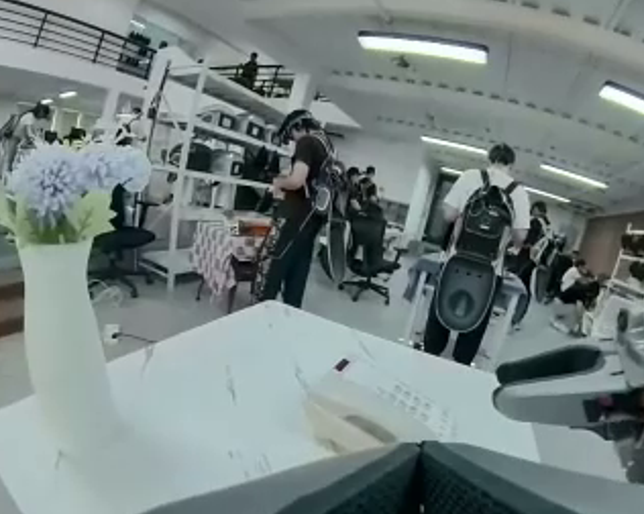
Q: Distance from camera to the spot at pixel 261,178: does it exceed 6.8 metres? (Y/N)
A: N
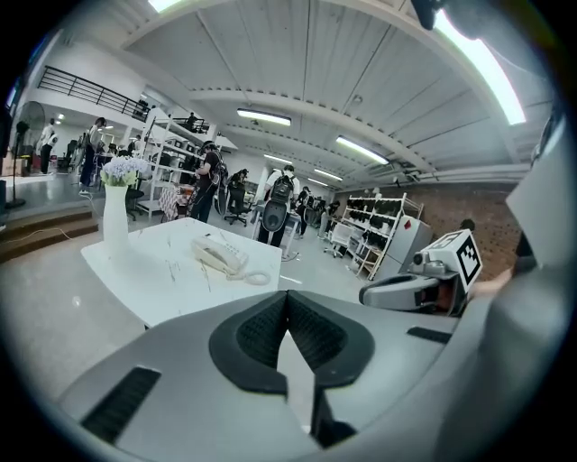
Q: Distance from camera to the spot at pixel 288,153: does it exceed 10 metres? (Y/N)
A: N
